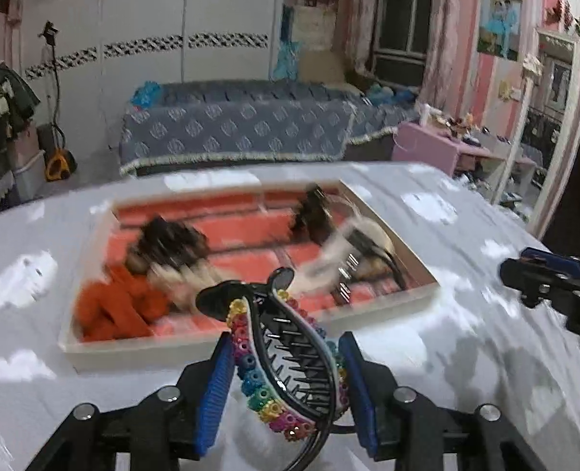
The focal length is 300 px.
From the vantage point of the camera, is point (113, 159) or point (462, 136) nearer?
point (462, 136)

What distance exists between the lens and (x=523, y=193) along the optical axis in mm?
2180

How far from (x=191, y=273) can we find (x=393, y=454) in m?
0.205

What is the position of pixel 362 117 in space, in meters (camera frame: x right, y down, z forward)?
(0.445, -0.732, 1.694)

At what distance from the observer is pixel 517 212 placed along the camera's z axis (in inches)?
73.10

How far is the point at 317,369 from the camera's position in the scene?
0.104 meters

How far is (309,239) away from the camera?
350mm

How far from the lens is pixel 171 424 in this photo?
61mm

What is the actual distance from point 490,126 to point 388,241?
90.95 inches

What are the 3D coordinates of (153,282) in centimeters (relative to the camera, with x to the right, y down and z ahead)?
(-11.3, 3.7, 22.6)

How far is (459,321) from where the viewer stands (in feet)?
0.822

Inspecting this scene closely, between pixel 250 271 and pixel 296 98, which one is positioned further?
pixel 296 98

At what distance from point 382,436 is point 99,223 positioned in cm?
34.8

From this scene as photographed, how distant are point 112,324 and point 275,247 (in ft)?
0.636

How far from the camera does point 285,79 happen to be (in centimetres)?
324.7

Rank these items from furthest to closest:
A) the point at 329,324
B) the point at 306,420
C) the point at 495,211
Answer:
the point at 495,211 > the point at 329,324 > the point at 306,420

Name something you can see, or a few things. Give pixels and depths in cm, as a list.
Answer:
- orange scrunchie (116, 304): 18.3 cm
- tray (198, 347): 19.0 cm

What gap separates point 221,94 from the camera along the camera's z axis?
2.587 m
